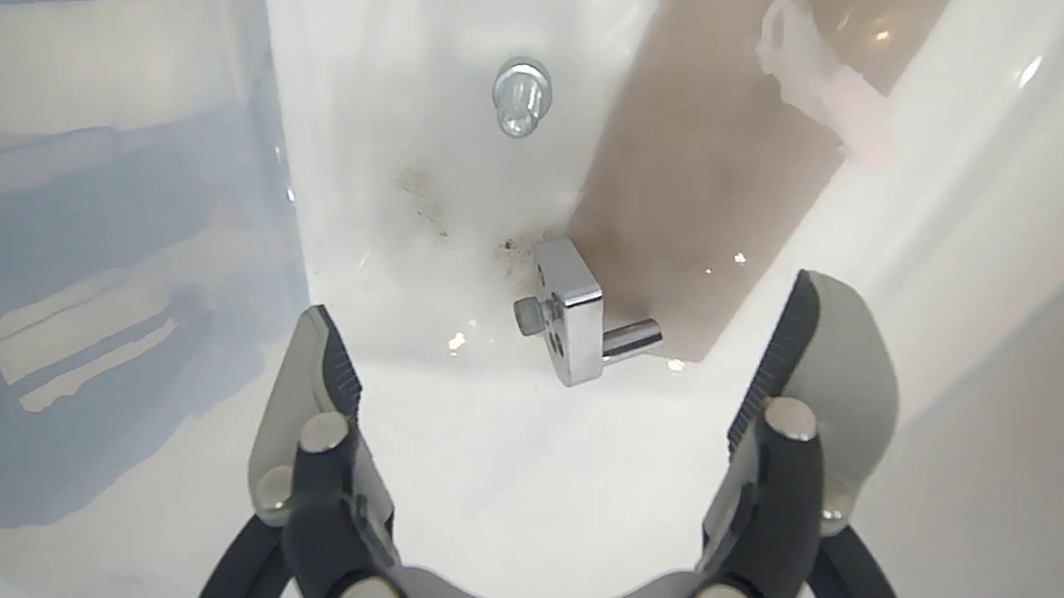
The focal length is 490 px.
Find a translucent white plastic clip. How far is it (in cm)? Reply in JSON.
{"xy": [819, 80], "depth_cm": 10.9}
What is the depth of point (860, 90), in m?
0.11
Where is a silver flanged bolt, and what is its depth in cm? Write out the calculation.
Pixel: (519, 95)
Edge pixels: (513, 63), (532, 133)
Apparent size = √((532 − 513)² + (133 − 63)²) = 73 px
Physical size ≈ 1.6 cm
Depth = focal length × physical size ÷ apparent size = 490 × 1.6 ÷ 73 = 10.7 cm
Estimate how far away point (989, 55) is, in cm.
10.7
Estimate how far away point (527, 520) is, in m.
0.26
